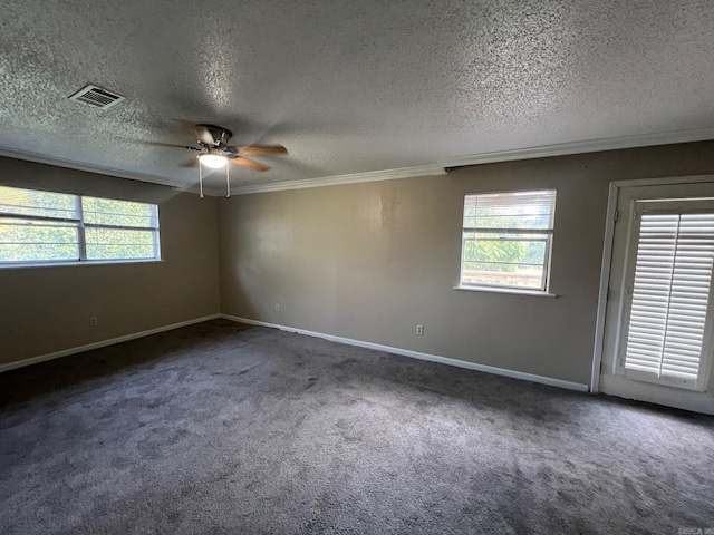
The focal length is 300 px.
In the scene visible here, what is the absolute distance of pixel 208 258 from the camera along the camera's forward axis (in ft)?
17.6

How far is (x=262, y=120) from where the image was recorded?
88.9 inches

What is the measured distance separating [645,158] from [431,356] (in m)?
2.85

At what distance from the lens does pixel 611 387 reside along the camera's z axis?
9.43 ft

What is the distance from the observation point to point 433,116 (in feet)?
7.14

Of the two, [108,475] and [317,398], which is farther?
[317,398]

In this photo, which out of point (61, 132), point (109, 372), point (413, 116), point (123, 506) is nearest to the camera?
point (123, 506)

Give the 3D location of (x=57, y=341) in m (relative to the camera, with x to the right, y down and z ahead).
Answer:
(-3.67, 0.91, 3.63)

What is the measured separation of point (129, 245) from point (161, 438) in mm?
3250

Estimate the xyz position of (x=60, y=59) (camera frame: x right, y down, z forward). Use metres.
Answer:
(-1.52, -1.07, 1.52)

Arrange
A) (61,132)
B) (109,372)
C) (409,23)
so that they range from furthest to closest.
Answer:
(109,372) → (61,132) → (409,23)

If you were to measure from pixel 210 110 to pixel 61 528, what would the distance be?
8.35 ft

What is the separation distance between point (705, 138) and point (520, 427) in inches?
109

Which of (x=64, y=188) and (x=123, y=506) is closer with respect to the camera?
(x=123, y=506)

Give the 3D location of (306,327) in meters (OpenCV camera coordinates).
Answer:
(-0.80, 0.94, 4.66)

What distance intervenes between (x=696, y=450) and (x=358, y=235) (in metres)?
3.58

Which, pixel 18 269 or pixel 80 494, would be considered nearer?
pixel 80 494

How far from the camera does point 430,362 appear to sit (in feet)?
11.9

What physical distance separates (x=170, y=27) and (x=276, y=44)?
45 cm

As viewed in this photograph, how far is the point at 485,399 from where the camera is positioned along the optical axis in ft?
9.20

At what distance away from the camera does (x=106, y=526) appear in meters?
1.50

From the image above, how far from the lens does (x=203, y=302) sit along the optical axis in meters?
5.34

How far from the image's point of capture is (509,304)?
3244 mm
